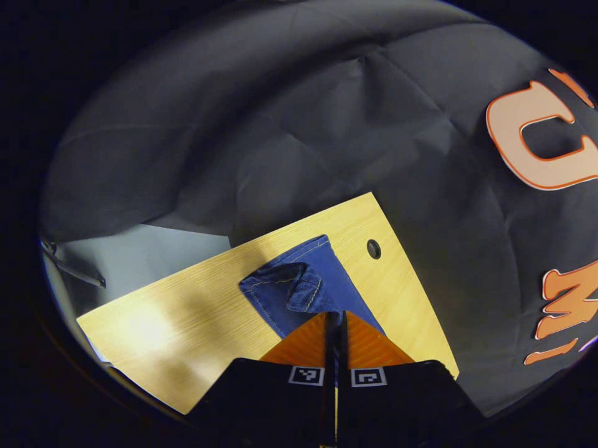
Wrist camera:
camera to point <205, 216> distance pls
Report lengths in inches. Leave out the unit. 35.5
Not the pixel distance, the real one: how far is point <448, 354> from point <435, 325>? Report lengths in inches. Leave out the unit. 9.4
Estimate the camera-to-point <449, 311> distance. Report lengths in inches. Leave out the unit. 18.0
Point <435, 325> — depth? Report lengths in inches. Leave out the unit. 20.5
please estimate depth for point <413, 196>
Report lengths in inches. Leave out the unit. 18.8
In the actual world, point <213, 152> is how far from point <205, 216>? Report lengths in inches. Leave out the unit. 16.9
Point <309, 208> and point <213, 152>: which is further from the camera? point <309, 208>
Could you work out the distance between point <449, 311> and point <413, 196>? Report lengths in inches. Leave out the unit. 18.0
